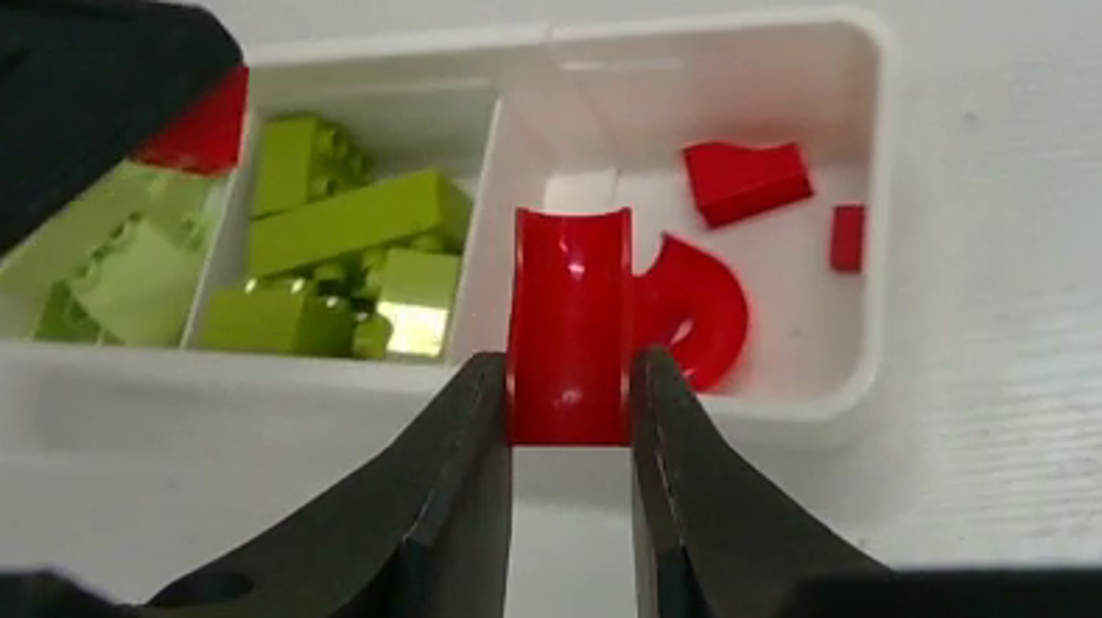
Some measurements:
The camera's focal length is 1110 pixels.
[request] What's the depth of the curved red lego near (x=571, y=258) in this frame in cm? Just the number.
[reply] 14.8
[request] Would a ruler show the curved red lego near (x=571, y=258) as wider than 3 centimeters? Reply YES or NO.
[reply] NO
